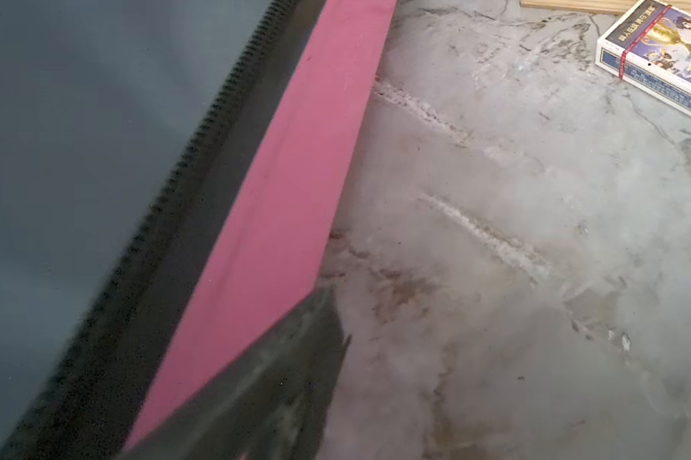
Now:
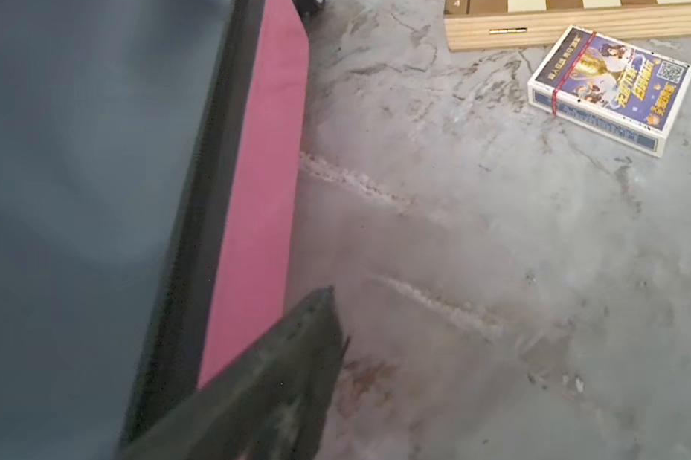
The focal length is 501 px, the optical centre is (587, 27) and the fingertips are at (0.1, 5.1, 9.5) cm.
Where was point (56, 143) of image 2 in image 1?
[164, 14]
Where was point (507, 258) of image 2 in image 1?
[560, 204]
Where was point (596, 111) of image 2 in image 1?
[666, 78]
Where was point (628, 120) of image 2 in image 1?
out of view
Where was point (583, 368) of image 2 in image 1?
[631, 327]
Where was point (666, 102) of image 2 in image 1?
out of view
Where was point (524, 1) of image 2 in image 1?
out of view
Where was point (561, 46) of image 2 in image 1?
[634, 12]
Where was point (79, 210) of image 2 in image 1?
[172, 75]
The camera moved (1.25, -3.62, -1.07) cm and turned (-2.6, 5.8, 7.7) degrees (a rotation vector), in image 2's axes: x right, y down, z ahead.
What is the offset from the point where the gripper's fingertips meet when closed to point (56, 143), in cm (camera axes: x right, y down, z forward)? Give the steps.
In image 1: (164, 14)
Lens distortion: small, but non-square pixels can throw off triangulation
Depth ≈ 21.4 cm
Right of the camera ≈ -22.8 cm
Down from the camera ≈ 4.6 cm
Offset = (right, down, depth) - fingertips = (-22.8, 4.6, 21.4) - (0.1, 5.1, 9.5) = (-22.9, -0.5, 11.9) cm
Between the fingers? no
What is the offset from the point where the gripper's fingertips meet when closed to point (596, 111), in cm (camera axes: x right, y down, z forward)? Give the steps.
In image 1: (666, 78)
Lens distortion: small
Corrected for the turn = (666, 78) rotated by (2.6, -5.8, -7.7) degrees = (619, 47)
Shift in y = 47 - 111 = -64 px
Pixels from centre = 47 - 27 = 20 px
Depth = (focal length × move down - pixels from centre × move ahead) / shift = (501 × (-3.62) - 20 × (-1.07)) / (-64) = (-1813.62 - (-21.4)) / (-64) = -1792.22 / (-64) = 28.0 cm
Right of the camera ≈ 0.5 cm
Down from the camera ≈ 4.4 cm
Offset = (right, down, depth) - fingertips = (0.5, 4.4, 28.0) - (0.1, 5.1, 9.5) = (0.4, -0.7, 18.5) cm
Between the fingers? no
